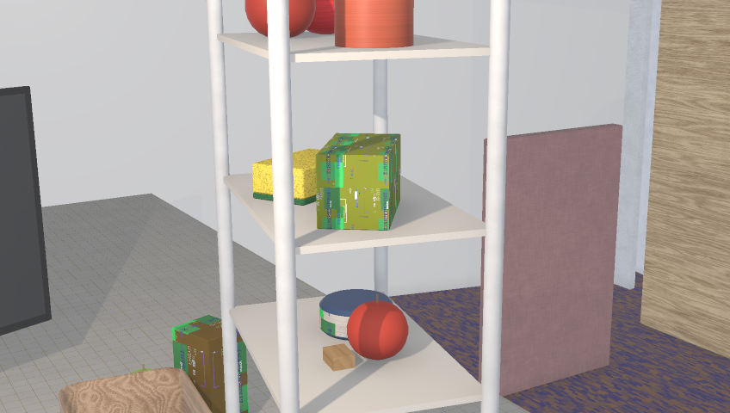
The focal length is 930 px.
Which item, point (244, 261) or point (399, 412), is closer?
point (399, 412)

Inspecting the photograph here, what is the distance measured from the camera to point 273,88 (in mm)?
771

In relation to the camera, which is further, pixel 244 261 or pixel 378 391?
pixel 244 261

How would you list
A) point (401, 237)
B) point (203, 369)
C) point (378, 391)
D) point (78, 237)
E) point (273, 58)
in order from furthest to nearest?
point (78, 237) > point (203, 369) > point (378, 391) > point (401, 237) > point (273, 58)

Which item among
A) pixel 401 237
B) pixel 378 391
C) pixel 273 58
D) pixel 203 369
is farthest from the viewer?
pixel 203 369

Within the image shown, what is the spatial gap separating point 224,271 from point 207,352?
0.388 ft

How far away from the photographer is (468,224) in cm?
88.3

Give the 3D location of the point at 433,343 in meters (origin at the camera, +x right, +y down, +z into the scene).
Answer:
(0.076, 0.153, 1.035)

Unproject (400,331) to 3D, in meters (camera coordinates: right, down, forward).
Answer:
(0.037, 0.131, 0.972)

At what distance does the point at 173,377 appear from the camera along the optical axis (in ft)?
3.971

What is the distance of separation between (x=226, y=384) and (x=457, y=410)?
1.038 feet

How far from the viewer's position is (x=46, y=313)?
131.2 cm

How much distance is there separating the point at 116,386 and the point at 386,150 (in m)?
0.540

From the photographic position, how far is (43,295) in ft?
4.278

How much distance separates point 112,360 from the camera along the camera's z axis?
4.705ft

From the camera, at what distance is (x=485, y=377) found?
90.0cm

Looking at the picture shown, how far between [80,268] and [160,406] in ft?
2.479

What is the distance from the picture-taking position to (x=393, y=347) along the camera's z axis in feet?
3.184

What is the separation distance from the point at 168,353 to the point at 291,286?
2.339 ft

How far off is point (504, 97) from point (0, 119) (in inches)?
28.05

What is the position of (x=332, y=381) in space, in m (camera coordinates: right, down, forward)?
(-0.033, 0.177, 0.940)

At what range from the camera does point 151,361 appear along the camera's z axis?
4.691 feet
